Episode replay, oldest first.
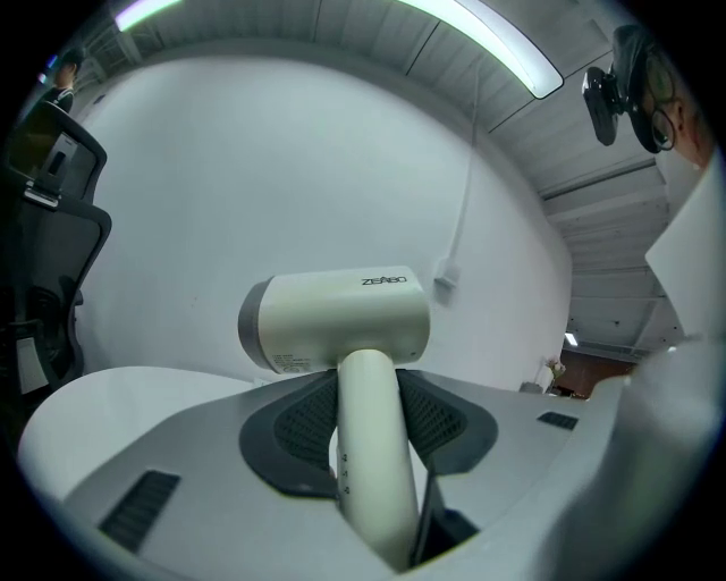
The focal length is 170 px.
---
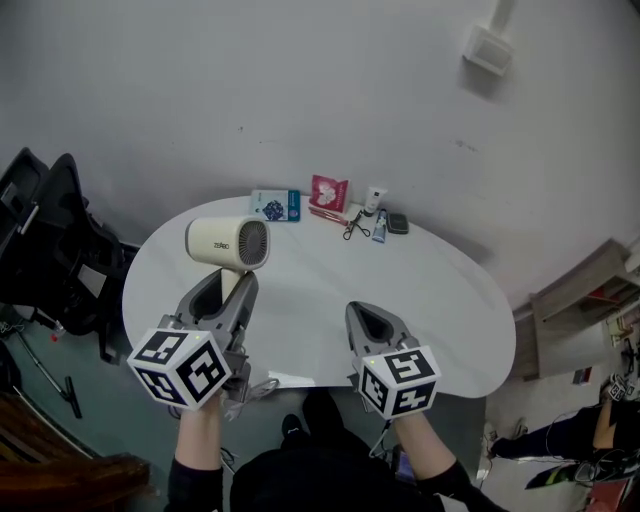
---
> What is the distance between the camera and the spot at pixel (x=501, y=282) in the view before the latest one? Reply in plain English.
74 centimetres from the camera.
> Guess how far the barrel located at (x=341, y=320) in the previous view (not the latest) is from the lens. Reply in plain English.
The depth is 9 centimetres.
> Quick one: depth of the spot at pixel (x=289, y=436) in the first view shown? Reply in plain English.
I'd say 5 centimetres.
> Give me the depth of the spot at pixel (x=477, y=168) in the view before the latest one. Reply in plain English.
I'd say 73 centimetres.
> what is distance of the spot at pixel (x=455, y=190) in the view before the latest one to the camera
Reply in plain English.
It's about 67 centimetres away.
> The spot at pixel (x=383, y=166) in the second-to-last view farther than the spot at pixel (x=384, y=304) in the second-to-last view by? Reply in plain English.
Just about 47 centimetres.
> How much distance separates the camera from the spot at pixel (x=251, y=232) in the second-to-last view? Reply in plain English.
It's about 45 centimetres away.
